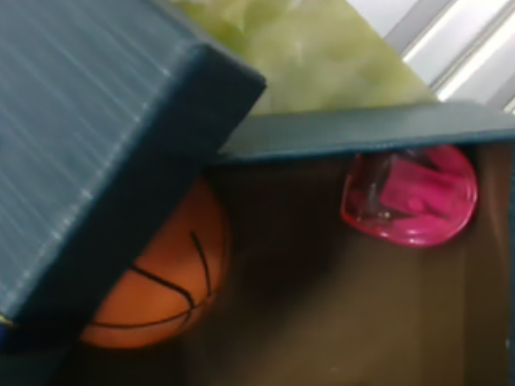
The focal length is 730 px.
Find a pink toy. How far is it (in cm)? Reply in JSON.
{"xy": [410, 188], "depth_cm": 23.5}
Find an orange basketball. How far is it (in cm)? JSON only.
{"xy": [157, 300], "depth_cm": 19.5}
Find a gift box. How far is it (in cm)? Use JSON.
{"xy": [10, 104], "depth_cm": 14.8}
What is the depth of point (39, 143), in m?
0.145
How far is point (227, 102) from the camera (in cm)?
15.1
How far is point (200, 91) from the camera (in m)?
0.142
